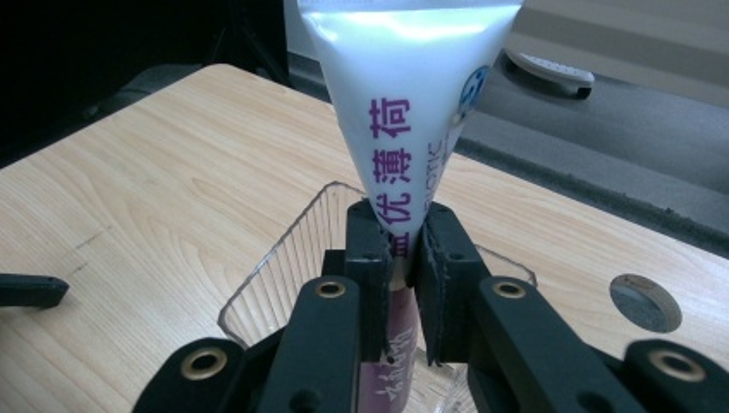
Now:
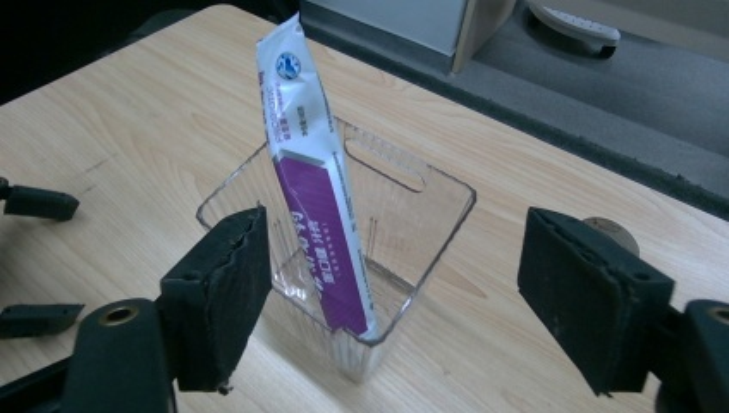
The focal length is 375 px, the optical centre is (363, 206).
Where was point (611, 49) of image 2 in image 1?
[587, 90]
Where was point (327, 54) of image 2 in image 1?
[329, 110]
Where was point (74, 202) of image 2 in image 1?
[64, 286]
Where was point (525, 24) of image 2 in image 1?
[503, 69]
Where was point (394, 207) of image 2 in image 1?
hidden
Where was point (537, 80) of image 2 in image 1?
[521, 121]
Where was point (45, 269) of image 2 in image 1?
[25, 369]
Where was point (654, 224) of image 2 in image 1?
[688, 279]
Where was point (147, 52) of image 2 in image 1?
[142, 114]
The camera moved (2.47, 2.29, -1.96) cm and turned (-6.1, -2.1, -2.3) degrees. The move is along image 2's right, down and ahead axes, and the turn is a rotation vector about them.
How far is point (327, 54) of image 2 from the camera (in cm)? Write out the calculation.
Match in image 1: (329, 110)
Lens distortion: small
Without the rotation = (329, 110) rotated by (6.1, 2.1, 2.3) degrees = (347, 65)
Shift in x = 347 - 327 = 20 px
Pixels from centre = 347 - 363 = -16 px
Depth = (focal length · move right - pixels from centre · move ahead) / shift = (375 · 2.47 - (-16) · (-1.96)) / 20 = (926.25 - 31.36) / 20 = 894.89 / 20 = 44.7 cm
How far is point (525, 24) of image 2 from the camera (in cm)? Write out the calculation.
Match in image 1: (503, 69)
Lens distortion: small
Without the rotation = (503, 69) rotated by (6.1, 2.1, 2.3) degrees = (532, 26)
Shift in x = 532 - 525 = 7 px, too small to triangulate
Depth by eye ≈ 166.7 cm
